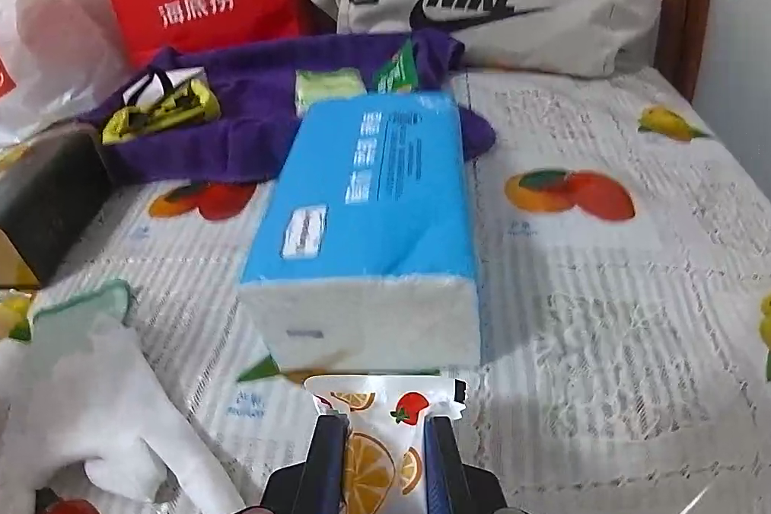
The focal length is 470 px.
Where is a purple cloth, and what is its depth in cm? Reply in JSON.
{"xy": [244, 145], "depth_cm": 29.1}
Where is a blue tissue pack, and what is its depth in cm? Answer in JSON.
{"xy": [358, 276], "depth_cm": 16.1}
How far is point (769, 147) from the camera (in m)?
0.375
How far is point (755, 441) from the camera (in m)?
0.152
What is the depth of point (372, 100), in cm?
24.4
